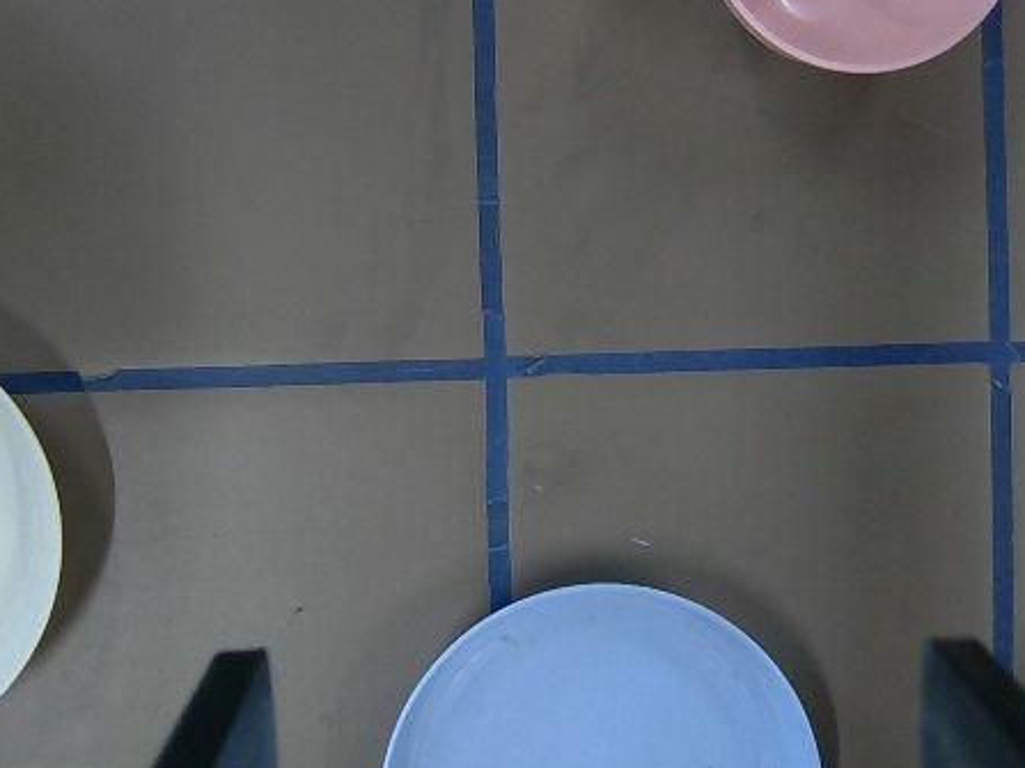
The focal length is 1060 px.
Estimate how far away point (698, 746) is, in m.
0.496
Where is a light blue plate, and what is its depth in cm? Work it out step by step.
Pixel: (601, 709)
Edges: (404, 709), (801, 709)
Span in pixels = 801 - 404 = 397 px
Real span: about 18.0 cm
Depth = focal length * real span / span in pixels = 1060 * 18.0 / 397 = 48.1 cm
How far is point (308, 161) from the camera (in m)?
0.490
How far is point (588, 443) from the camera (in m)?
0.495
